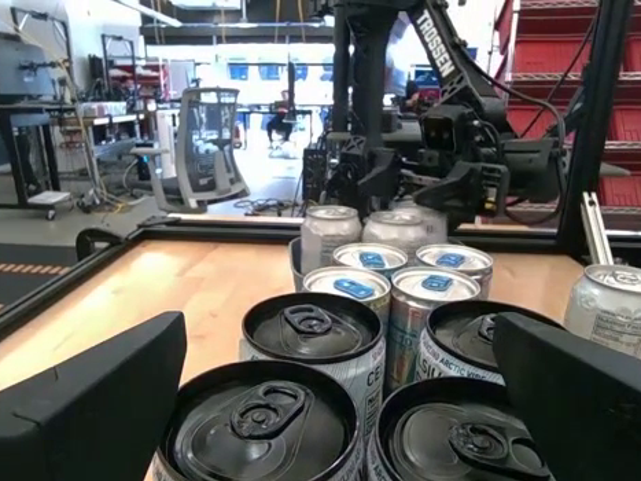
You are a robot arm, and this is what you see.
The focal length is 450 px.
From where the fingers are now, what move reaches the black-topped soda can at pixel 313,329? Give all three directions.
Answer: 0.9 cm to the left; 3.7 cm down; 6.4 cm forward
How far from the tips of my gripper is the silver can at pixel 622,311?
Answer: 28.3 cm
